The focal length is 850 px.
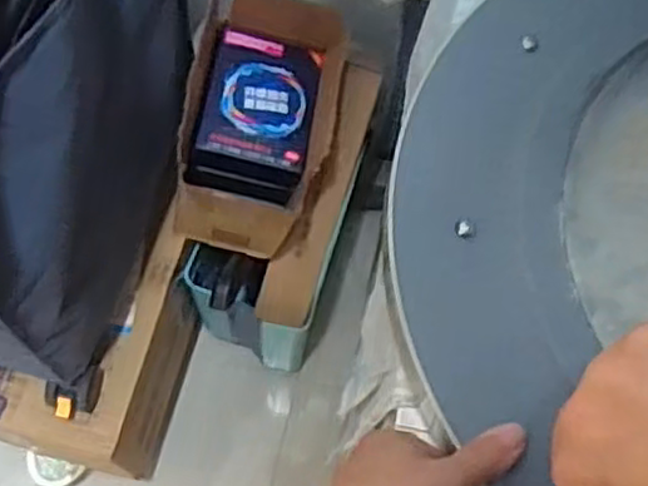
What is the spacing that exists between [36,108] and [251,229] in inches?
18.21

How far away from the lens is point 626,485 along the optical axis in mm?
285

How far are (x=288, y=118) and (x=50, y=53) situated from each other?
17.16 inches

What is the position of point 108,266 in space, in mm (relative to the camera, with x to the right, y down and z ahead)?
(-214, 23, 835)

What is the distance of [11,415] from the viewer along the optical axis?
3.088 feet

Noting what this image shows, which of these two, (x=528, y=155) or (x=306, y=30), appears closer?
(x=528, y=155)

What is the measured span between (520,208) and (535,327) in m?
0.07

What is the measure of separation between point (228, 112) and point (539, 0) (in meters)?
0.46

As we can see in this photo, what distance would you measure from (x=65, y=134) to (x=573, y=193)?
337mm

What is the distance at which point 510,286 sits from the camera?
0.47m

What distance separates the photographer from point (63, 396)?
904 mm

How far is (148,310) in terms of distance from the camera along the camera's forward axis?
100.4 cm

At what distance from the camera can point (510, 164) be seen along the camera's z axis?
0.49 m

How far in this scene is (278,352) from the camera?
44.97 inches

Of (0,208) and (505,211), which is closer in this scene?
(505,211)

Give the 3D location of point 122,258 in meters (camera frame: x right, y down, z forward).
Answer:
(-0.210, 0.016, 0.874)

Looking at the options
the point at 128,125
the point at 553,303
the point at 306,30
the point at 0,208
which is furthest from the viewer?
the point at 306,30

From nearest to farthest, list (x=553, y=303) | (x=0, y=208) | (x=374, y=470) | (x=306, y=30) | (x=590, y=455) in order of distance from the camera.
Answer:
1. (x=590, y=455)
2. (x=374, y=470)
3. (x=553, y=303)
4. (x=0, y=208)
5. (x=306, y=30)

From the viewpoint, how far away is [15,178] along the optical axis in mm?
565

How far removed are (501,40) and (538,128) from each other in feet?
0.21

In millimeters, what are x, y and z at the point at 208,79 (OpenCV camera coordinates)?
(-128, -181, 941)

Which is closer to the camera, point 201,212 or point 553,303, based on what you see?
point 553,303

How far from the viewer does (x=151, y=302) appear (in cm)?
100.4
